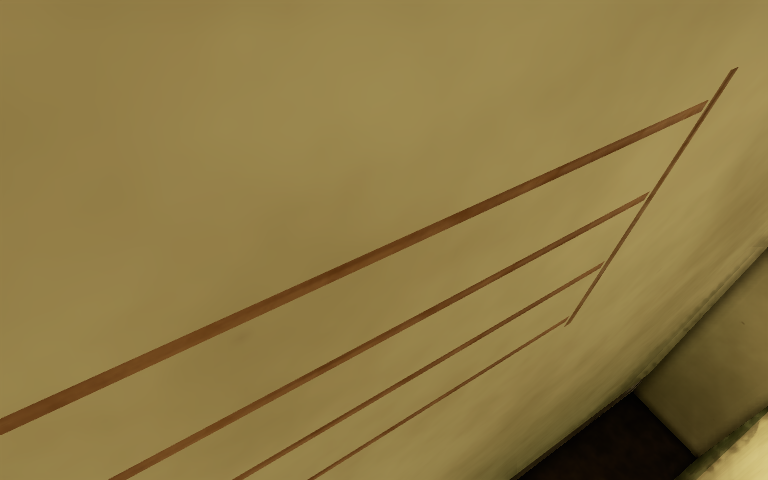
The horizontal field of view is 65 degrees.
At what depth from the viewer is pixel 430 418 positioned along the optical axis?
771mm

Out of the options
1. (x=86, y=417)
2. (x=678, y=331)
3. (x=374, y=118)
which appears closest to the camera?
(x=374, y=118)

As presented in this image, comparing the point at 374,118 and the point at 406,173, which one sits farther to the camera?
the point at 406,173

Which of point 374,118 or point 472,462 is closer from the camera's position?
point 374,118

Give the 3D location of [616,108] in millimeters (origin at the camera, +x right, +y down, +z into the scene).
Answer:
(176, -99, 458)

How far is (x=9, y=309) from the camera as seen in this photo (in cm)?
24.6

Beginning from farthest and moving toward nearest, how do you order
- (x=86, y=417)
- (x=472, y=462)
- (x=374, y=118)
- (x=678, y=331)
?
(x=678, y=331)
(x=472, y=462)
(x=86, y=417)
(x=374, y=118)

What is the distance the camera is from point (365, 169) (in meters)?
0.323

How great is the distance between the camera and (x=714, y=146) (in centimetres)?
68.2

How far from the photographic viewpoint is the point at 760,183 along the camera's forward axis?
0.985 meters

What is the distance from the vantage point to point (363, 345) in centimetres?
48.4

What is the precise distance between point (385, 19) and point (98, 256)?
0.157 meters

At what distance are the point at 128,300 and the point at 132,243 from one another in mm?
37

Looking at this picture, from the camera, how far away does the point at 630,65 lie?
1.385 feet

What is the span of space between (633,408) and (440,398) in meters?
1.784

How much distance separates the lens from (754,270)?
1711 millimetres

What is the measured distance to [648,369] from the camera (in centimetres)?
206.3

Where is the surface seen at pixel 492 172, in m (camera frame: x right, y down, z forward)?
(0.074, -0.046, 0.411)

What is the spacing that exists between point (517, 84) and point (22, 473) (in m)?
0.351

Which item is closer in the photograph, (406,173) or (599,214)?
(406,173)

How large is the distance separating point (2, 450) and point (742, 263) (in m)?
1.697

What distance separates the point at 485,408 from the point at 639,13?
2.223ft

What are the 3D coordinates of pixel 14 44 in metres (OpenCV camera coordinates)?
(-0.109, -0.058, 0.178)
